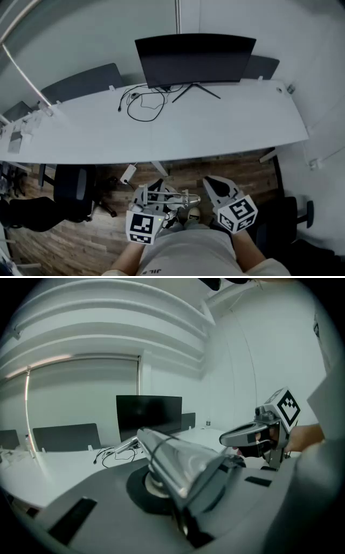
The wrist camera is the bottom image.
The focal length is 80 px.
**Check which of the spot at <218, 446> and the spot at <192, 430> is farther from the camera.**
the spot at <192, 430>

**Looking from the camera, how much further away is the spot at <218, 382> than the spot at <150, 399> in centimeters?**
43.0cm

**From this vantage point, how far off is the spot at <194, 417> in centimeters?**
119.6cm

**Relative to the camera, is the spot at <144, 358> farther off than the spot at <202, 396>? True or false?**
false

